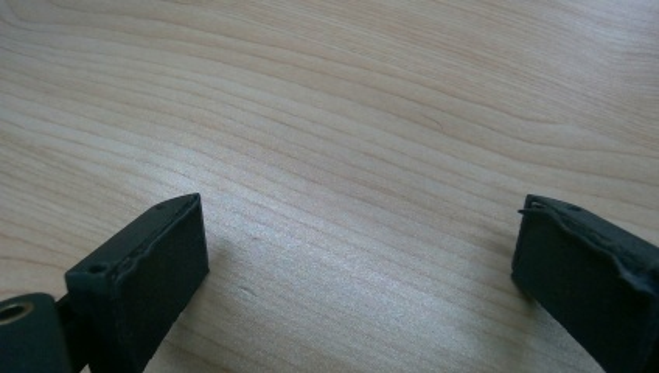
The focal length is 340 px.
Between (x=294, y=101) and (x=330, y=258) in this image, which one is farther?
(x=294, y=101)

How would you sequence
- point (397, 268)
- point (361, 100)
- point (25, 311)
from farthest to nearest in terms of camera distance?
point (361, 100)
point (397, 268)
point (25, 311)

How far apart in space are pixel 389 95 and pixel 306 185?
0.048 meters

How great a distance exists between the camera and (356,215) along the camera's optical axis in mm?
105

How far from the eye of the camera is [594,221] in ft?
0.213

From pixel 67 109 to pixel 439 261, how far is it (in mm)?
142

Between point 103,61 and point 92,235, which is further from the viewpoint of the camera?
point 103,61

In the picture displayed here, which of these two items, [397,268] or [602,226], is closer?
[602,226]

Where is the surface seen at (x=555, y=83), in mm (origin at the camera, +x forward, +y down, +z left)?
(128, -39, -87)

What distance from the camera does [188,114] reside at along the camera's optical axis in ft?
0.406

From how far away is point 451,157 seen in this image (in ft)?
0.374

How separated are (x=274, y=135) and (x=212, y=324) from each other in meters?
0.063

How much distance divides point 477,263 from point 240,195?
7.5 centimetres

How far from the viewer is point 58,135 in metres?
0.120

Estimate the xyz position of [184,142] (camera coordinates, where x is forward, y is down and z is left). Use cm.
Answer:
(11.8, -1.5, 5.1)

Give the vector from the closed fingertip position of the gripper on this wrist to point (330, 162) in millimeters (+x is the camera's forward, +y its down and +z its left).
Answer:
(1, -14, 8)

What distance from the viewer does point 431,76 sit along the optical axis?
0.428 ft

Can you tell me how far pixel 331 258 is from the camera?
0.325 ft

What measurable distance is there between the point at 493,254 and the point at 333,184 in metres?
0.052

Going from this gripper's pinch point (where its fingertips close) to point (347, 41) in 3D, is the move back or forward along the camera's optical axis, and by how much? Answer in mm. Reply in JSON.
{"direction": "forward", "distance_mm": 28}

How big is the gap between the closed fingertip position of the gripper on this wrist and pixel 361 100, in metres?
0.041

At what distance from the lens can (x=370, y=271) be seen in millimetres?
97

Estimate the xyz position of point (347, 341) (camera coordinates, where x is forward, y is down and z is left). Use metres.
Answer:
(0.089, 0.041, -0.005)

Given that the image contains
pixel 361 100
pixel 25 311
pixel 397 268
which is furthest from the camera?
pixel 361 100

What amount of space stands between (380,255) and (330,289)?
0.018 metres

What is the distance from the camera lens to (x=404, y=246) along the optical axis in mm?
100

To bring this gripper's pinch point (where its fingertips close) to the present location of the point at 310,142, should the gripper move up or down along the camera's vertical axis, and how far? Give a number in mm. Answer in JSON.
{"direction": "up", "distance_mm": 22}
